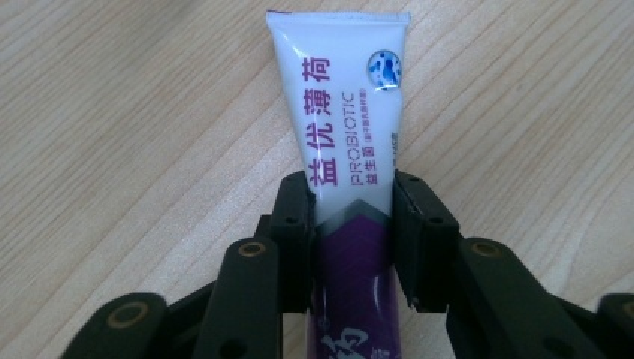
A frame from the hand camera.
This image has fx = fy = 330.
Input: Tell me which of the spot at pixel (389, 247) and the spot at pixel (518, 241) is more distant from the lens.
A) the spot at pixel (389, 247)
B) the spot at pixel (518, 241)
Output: B) the spot at pixel (518, 241)
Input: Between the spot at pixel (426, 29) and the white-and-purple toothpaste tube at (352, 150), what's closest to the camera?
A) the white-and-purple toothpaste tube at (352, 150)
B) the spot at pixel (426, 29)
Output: A) the white-and-purple toothpaste tube at (352, 150)
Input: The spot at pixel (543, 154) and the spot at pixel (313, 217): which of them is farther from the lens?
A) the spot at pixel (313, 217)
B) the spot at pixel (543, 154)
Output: B) the spot at pixel (543, 154)
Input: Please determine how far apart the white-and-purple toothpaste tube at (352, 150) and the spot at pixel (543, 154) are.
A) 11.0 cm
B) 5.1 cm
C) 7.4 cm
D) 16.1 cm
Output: C) 7.4 cm
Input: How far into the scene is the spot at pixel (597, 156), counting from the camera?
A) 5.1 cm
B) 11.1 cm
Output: B) 11.1 cm
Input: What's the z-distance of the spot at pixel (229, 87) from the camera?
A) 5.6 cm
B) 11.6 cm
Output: B) 11.6 cm
